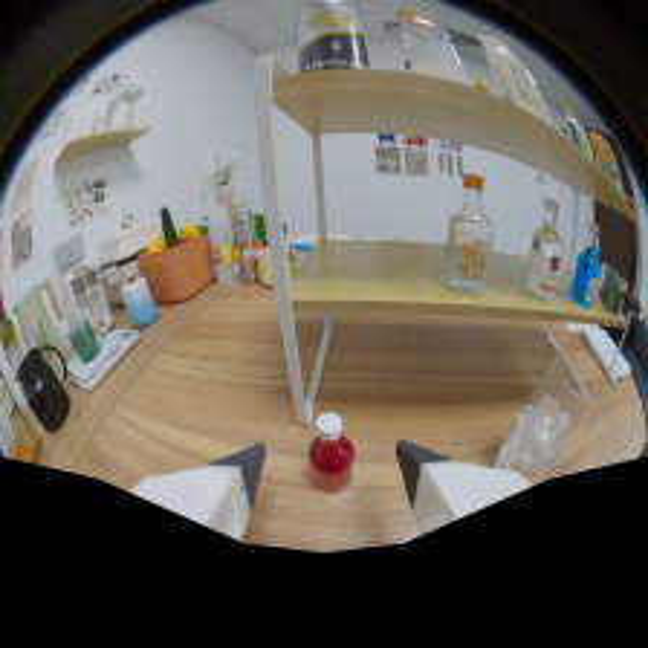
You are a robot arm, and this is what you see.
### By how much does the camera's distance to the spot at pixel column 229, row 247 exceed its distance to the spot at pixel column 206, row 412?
33.1 cm

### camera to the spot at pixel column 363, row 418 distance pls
27.8 cm

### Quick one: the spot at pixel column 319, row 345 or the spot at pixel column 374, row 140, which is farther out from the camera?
The spot at pixel column 374, row 140

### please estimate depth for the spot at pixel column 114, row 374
34.6 cm

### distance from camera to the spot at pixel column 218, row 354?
39.7 cm

